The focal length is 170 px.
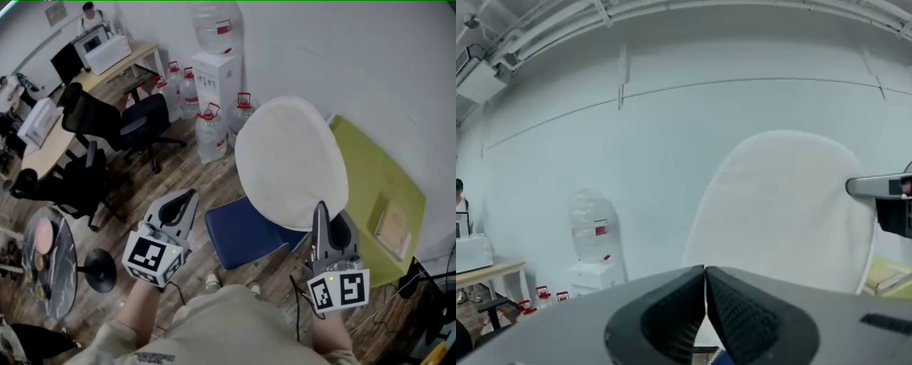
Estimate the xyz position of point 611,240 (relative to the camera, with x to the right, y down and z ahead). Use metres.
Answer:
(-0.571, 0.453, 1.299)

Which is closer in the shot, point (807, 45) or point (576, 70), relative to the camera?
point (807, 45)

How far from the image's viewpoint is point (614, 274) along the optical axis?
1208mm

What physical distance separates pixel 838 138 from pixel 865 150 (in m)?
0.302

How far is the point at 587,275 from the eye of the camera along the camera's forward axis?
1068 mm

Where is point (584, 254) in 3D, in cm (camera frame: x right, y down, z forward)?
(-72.6, 52.1, 115.4)

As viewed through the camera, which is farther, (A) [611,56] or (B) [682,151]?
(A) [611,56]

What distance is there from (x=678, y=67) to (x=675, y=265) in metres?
1.686

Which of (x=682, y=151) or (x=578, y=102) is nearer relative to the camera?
(x=682, y=151)

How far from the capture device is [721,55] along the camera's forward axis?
53.47 inches

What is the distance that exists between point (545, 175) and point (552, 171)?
11.4 cm

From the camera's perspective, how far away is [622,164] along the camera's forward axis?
1417 millimetres

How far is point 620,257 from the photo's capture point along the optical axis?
4.374ft

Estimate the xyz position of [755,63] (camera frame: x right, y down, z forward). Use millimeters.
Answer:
(616, -1072, 1288)

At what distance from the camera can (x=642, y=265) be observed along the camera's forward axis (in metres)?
1.310

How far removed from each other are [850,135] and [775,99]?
73.7 cm

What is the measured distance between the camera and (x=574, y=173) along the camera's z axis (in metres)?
1.512

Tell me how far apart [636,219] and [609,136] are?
2.473 ft

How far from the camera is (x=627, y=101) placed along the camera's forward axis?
147.5 centimetres

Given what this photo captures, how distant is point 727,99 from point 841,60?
52.72 inches

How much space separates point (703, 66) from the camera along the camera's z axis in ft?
4.511
